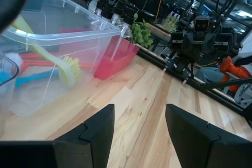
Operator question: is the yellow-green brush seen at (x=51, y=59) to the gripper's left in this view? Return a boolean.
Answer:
true
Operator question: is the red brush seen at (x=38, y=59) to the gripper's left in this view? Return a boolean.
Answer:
true
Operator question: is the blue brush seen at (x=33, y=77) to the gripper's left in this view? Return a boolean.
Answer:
true
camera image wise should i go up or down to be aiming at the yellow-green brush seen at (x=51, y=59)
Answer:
up
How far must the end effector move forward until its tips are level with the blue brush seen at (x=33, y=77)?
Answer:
about 4.6 inches
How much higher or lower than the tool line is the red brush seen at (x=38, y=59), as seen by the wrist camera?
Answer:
up by 0.7 inches
